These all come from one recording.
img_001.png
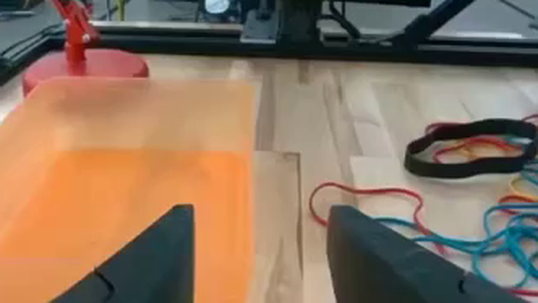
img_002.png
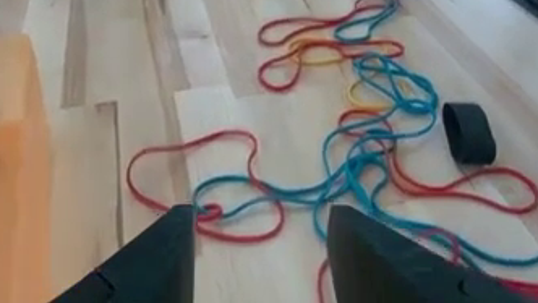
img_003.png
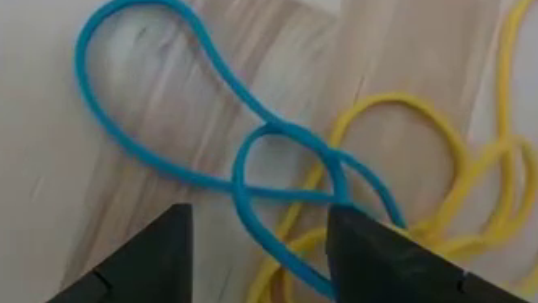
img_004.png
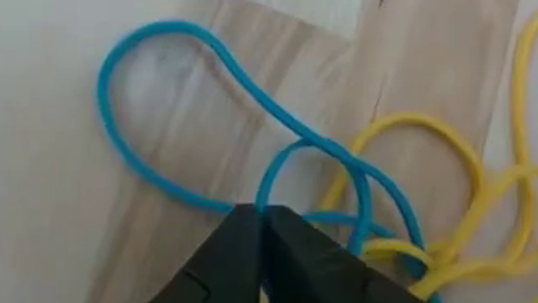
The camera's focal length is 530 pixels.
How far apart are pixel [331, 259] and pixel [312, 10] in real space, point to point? about 6.6 centimetres
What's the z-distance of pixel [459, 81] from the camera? about 13.9 centimetres
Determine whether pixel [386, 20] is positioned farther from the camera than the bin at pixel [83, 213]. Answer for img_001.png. yes
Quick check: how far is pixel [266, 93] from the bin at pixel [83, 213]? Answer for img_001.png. about 19.8 centimetres
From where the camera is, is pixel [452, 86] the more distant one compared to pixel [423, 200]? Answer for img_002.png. yes
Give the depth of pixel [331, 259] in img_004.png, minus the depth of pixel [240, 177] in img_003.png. -3.6 centimetres
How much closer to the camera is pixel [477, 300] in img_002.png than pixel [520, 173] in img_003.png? 7.8 centimetres
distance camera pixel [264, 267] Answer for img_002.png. about 28.4 centimetres
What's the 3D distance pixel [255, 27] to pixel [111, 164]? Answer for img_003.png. about 4.4 centimetres
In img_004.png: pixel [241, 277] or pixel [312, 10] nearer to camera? pixel [241, 277]
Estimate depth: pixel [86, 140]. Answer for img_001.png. about 36.8 centimetres
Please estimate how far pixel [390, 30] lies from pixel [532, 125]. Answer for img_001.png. about 22.7 centimetres
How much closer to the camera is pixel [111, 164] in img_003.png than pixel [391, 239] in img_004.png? 2.4 centimetres
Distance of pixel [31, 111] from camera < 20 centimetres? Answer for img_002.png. no
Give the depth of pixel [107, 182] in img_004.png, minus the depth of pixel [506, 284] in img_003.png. -4.0 centimetres
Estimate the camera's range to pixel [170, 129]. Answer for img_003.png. about 11.2 centimetres
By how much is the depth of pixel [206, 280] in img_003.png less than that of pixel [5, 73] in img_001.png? 36.0 centimetres
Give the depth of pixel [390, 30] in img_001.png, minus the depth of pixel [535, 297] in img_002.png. 31.0 centimetres
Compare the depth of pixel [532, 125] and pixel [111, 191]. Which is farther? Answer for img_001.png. pixel [532, 125]
